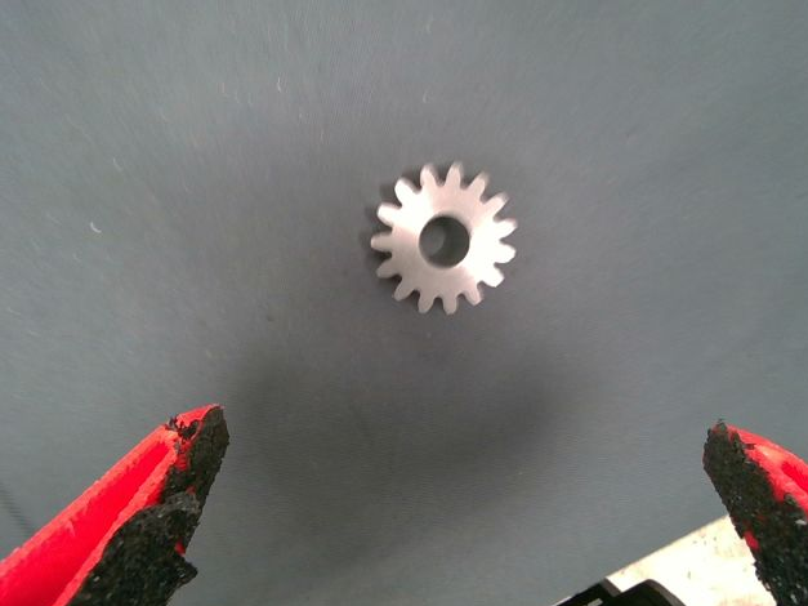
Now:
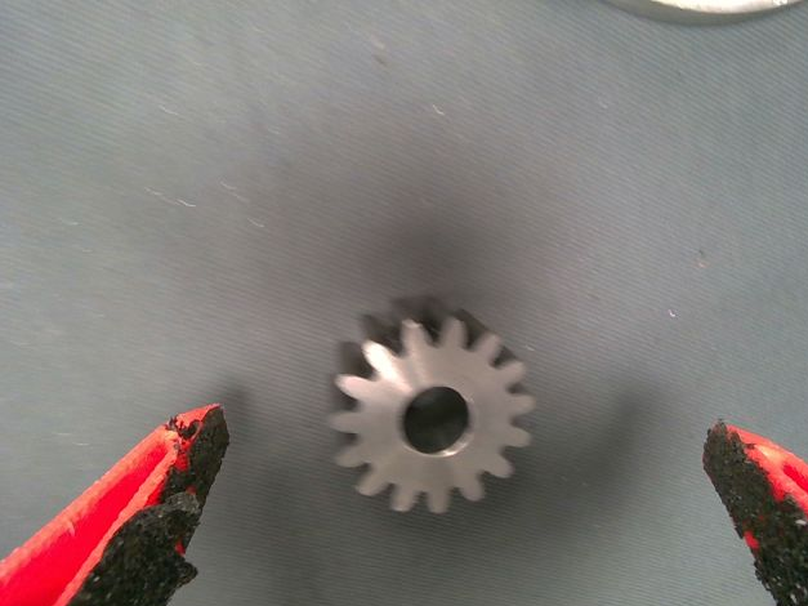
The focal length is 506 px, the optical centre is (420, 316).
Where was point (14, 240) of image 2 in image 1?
[127, 129]
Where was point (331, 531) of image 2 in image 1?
[367, 359]
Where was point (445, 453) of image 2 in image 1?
[455, 266]
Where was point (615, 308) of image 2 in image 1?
[569, 175]
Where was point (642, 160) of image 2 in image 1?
[580, 59]
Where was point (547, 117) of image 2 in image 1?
[508, 28]
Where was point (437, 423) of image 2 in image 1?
[446, 257]
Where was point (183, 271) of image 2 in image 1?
[249, 150]
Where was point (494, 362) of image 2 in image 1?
[482, 199]
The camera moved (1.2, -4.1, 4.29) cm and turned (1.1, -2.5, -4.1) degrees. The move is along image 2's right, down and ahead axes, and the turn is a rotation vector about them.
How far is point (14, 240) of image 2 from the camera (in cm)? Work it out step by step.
In image 1: (127, 129)
Lens distortion: small
With the camera's turn undone = (127, 129) rotated by (-1.1, 2.5, 4.1) degrees = (171, 125)
Disparity in x = 171 − 14 = 157 px
Pixels from centre = 171 − 420 = -249 px
Depth = (focal length × move right − pixels from centre × move ahead) / disparity = (506 × 1.2 − (-249) × 4.29) / 157 = (607.2 − (-1068.21)) / 157 = 1675.41 / 157 = 10.7 cm
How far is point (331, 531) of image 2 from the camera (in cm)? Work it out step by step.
In image 1: (367, 359)
Lens distortion: small
With the camera's turn undone = (367, 359) rotated by (-1.1, 2.5, 4.1) degrees = (386, 366)
Disparity in y = 366 − 531 = -165 px
Pixels from centre = 366 − 316 = 50 px
Depth = (focal length × move down − pixels from centre × move ahead) / disparity = (506 × (-4.1) − 50 × 4.29) / (-165) = (-2074.6 − 214.5) / (-165) = -2289.1 / (-165) = 13.9 cm
